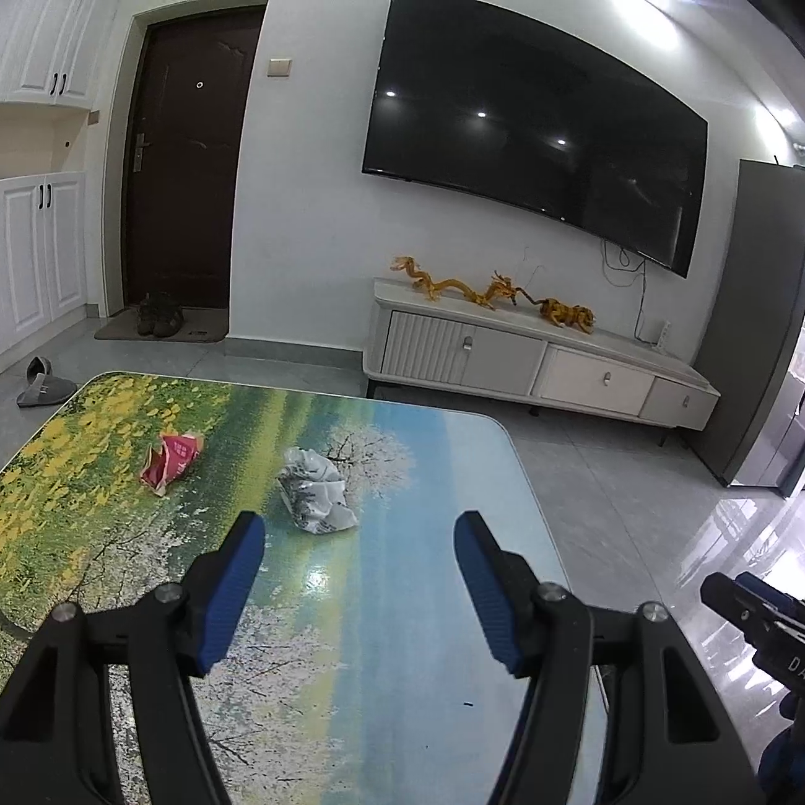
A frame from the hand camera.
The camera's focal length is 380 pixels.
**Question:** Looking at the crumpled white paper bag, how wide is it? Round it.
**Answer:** 0.05 m

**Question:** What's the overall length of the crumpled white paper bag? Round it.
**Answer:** 0.08 m

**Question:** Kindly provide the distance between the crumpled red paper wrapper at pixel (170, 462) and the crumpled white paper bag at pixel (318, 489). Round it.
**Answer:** 0.14 m

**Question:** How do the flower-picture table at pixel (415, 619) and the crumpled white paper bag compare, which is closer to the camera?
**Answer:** The flower-picture table

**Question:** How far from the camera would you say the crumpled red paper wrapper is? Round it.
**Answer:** 0.31 m

